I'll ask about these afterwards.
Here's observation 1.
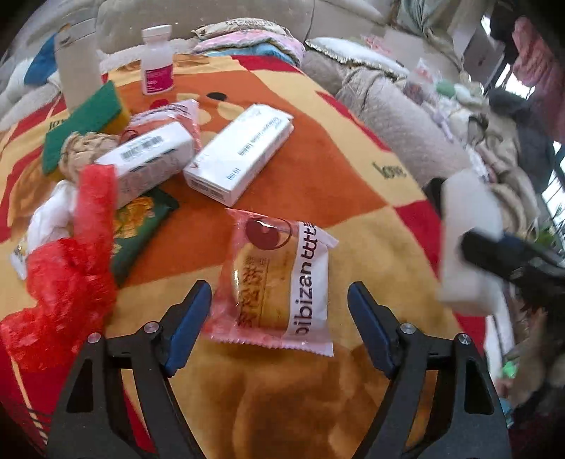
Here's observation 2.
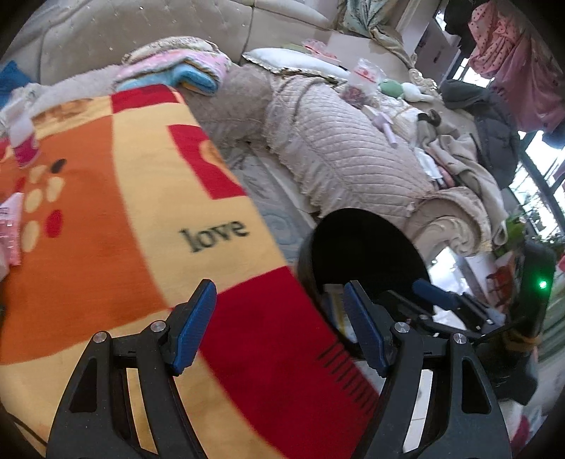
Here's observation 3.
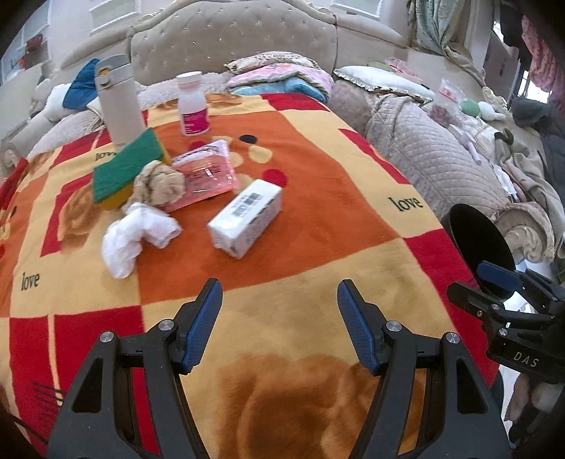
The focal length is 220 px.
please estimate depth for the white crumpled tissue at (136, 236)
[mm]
158
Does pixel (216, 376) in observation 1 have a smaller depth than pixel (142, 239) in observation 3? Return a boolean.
True
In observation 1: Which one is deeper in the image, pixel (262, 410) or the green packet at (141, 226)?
green packet at (141, 226)
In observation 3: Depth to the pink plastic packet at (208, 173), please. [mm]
211
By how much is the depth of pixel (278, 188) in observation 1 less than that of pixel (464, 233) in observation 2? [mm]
258
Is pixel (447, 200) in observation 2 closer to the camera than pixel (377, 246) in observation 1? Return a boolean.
False
